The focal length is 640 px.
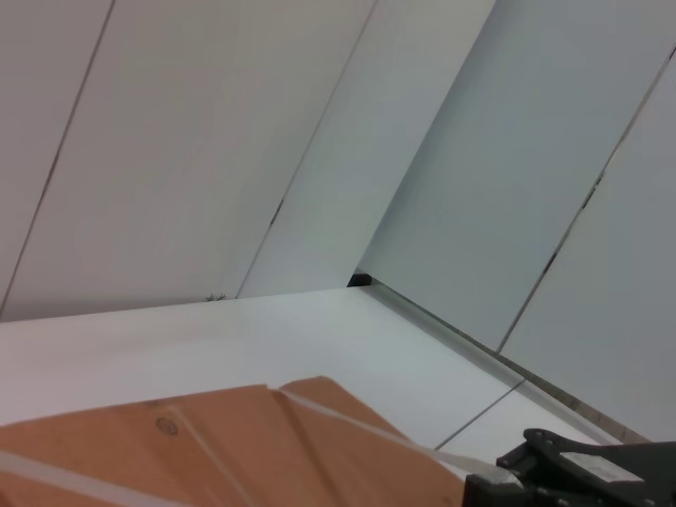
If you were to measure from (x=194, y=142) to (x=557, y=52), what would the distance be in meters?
0.717

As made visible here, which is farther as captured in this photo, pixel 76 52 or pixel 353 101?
pixel 353 101

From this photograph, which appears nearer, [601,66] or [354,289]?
[601,66]

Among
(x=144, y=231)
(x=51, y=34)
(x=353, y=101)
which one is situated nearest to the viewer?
(x=51, y=34)

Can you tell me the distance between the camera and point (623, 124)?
1.116 metres

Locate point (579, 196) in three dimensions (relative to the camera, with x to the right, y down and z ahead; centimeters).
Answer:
(44.3, -10.6, 115.6)

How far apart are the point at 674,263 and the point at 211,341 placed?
2.541 ft

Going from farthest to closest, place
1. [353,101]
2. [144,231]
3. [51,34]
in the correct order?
[353,101] > [144,231] > [51,34]

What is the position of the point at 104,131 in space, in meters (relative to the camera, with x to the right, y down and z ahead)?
(-0.241, -0.133, 0.690)

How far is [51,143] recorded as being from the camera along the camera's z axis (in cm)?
65.4

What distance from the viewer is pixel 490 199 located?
1233mm

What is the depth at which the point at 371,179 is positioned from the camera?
3.892 ft

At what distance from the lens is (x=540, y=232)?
1190mm

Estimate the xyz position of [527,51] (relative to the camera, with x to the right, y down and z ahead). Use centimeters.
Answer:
(36.0, -37.6, 118.8)

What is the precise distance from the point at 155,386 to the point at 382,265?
0.718 metres

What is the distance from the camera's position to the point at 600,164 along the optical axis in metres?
1.137

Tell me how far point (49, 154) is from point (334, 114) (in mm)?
452

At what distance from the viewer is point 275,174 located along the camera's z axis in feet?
3.133

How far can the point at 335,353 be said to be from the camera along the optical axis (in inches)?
39.85

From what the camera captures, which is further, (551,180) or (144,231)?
(551,180)

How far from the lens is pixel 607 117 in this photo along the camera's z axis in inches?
44.44

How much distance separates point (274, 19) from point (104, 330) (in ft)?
1.405

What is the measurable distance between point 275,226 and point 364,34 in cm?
32.1
